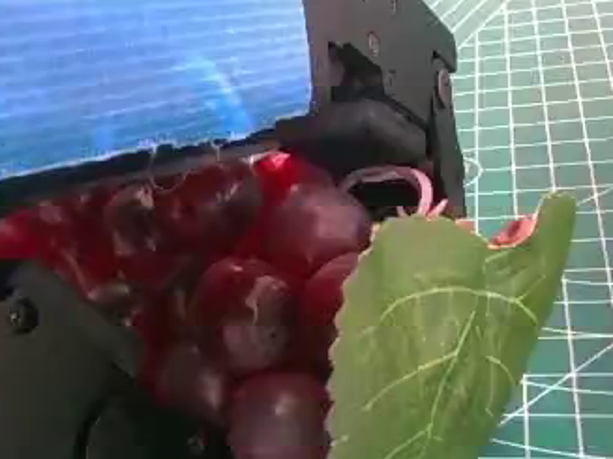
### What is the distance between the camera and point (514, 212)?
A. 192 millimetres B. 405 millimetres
A. 192 millimetres

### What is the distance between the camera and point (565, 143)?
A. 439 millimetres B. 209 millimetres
B. 209 millimetres

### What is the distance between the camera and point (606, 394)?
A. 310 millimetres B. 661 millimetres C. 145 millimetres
C. 145 millimetres

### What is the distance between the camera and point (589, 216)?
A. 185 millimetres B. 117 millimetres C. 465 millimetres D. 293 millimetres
A. 185 millimetres

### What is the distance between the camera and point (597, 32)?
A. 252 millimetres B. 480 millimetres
A. 252 millimetres

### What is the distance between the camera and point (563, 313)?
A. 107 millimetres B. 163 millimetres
B. 163 millimetres

